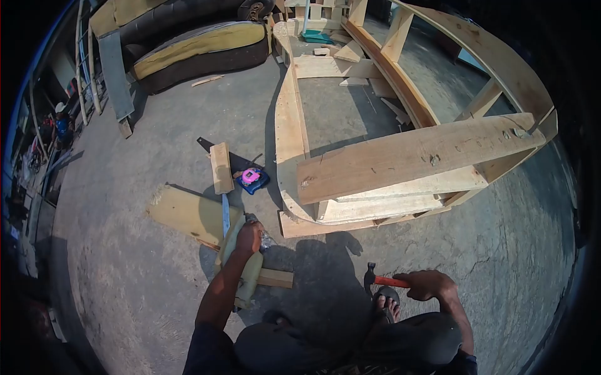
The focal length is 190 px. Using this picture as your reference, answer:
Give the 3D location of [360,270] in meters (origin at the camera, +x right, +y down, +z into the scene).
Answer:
(0.228, 0.287, 0.640)

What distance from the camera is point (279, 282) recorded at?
0.60 metres

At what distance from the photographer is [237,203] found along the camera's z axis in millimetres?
725

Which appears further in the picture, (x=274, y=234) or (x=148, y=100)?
(x=148, y=100)

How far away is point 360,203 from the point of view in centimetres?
55.1

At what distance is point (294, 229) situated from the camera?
673 mm

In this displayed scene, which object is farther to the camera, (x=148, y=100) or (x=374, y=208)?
(x=148, y=100)

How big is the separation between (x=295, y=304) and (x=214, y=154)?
2.294ft

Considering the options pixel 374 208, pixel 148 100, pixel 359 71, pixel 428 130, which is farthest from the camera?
pixel 148 100

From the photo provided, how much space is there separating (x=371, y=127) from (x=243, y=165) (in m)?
0.63

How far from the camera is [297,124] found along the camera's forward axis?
0.70m

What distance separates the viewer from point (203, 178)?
2.584 ft

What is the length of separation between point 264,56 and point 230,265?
129.8 centimetres

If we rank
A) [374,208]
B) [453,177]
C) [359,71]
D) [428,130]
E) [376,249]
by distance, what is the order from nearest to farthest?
[428,130], [453,177], [374,208], [376,249], [359,71]

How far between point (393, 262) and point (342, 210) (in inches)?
13.51

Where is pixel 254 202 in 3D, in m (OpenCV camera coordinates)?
(-0.173, 0.043, 0.744)

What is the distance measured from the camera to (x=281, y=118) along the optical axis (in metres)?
0.71

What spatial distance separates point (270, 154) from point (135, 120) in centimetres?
122.1

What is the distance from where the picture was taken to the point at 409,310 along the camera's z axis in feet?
1.84

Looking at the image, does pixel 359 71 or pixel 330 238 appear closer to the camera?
pixel 330 238

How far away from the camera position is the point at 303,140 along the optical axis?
66.8cm

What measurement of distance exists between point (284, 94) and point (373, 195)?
0.62 meters

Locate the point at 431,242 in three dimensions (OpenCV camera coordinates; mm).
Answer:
(574, 220, 662)
